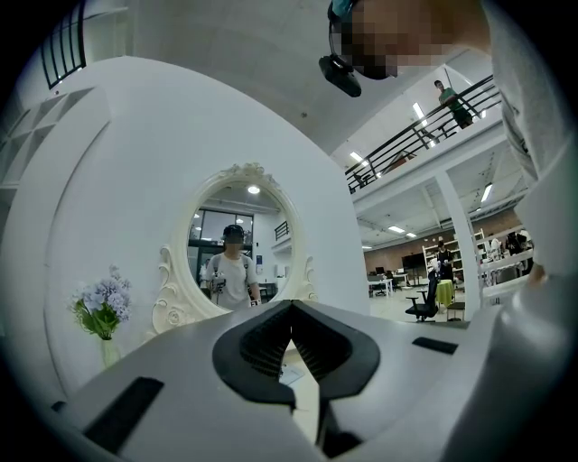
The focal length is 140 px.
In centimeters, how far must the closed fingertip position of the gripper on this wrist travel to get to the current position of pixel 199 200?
53.3

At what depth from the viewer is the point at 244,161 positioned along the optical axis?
62.4 centimetres

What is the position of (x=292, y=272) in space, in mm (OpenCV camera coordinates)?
(15, 181, 595)

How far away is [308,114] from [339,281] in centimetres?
411.5

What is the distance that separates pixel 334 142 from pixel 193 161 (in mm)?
4187

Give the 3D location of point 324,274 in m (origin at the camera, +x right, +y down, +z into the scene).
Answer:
(0.188, 0.227, 0.685)

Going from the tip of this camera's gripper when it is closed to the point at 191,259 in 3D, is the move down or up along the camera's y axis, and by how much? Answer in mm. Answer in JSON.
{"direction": "down", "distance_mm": 45}

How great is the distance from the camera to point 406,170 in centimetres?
179.8

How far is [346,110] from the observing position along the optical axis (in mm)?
2631

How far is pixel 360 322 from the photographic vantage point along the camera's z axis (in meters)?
0.063

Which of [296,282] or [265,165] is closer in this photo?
[296,282]

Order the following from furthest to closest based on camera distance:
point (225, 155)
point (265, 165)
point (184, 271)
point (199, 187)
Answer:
point (265, 165)
point (225, 155)
point (199, 187)
point (184, 271)

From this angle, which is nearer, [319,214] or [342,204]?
[319,214]

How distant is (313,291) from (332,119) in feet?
13.859

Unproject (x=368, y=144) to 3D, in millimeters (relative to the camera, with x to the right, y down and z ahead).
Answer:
(2342, -2579, 3301)

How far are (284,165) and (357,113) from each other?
3.629 m

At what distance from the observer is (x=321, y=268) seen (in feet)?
2.243

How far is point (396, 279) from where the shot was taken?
4.490 meters

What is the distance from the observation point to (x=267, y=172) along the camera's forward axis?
0.680 metres

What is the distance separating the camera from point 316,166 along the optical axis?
0.982 metres

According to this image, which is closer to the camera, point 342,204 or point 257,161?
point 257,161

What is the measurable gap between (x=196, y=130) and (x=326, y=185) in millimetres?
899

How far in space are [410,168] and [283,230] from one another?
2582 millimetres

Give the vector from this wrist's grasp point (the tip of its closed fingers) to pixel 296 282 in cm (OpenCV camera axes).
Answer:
(2.6, 16.9, 45.9)

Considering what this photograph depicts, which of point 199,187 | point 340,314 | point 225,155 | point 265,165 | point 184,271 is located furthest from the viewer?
point 265,165

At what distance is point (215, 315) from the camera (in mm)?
380

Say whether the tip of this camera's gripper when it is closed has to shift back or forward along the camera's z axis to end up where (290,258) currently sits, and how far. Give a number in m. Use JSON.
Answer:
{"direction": "forward", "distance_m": 0.515}
